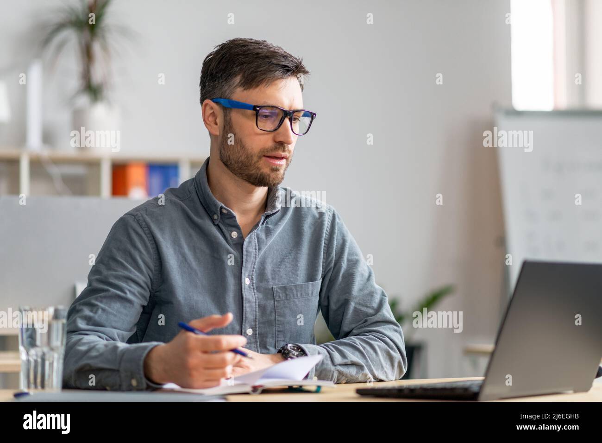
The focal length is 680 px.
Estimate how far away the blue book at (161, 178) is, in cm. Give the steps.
Edges: (154, 163), (154, 197)
Physical size ~ 17.0 cm
Size in the image = 197 - 163 = 34 px
Depth = focal length * physical size / size in the image = 680 * 17.0 / 34 = 340.0 cm
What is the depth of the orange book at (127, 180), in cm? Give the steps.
Edges: (132, 162), (132, 198)
Physical size ~ 17.9 cm
Size in the image = 198 - 162 = 36 px
Depth = focal length * physical size / size in the image = 680 * 17.9 / 36 = 338.1 cm
